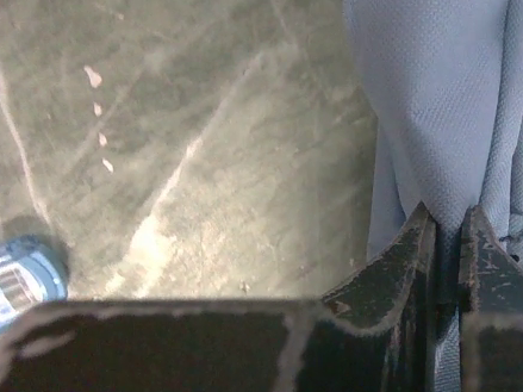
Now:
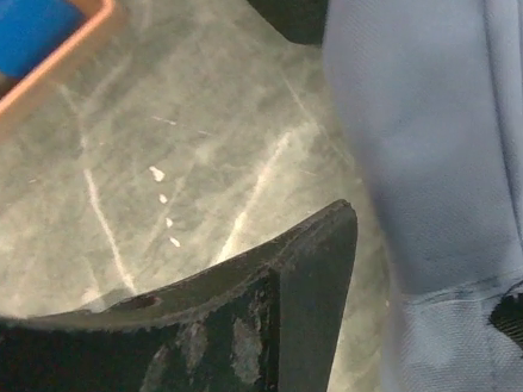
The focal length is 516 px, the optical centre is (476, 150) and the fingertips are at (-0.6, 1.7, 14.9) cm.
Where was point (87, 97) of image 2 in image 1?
out of view
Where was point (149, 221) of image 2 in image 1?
[76, 135]
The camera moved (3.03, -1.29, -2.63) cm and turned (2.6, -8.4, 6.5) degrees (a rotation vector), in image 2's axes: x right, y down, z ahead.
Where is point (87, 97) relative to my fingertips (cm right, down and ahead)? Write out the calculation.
Same point in image 1: out of view, so can't triangulate
Estimated depth ≈ 19.8 cm
Right of the camera ≈ -15.1 cm
Down from the camera ≈ -2.1 cm
Offset = (right, down, depth) - fingertips = (-15.1, -2.1, 19.8) - (-0.6, 1.7, 14.9) = (-14.5, -3.8, 4.9) cm
If I closed now, would that point be between the fingertips? no
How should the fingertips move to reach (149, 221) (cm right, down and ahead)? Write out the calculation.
Same point in image 1: (76, 135)
Lens distortion: small
Corrected for the turn = (76, 135) rotated by (-2.6, 8.4, -6.5) degrees = (187, 196)
Disparity in x = 187 - 149 = 38 px
Pixels from centre = 187 - 476 = -289 px
Depth = (focal length × move right - pixels from centre × move ahead) / disparity = (516 × 3.03 - (-289) × (-2.63)) / 38 = (1563.48 - 760.07) / 38 = 803.41 / 38 = 21.1 cm
Right of the camera = (x - centre x) × depth / focal length = (149 - 476) × 21.1 / 516 = -13.4 cm
Down from the camera = (y - centre y) × depth / focal length = (221 - 150) × 21.1 / 516 = 2.9 cm
Offset = (right, down, depth) - fingertips = (-13.4, 2.9, 21.1) - (-0.6, 1.7, 14.9) = (-12.8, 1.2, 6.2) cm
If I closed now, would that point be between the fingertips? no
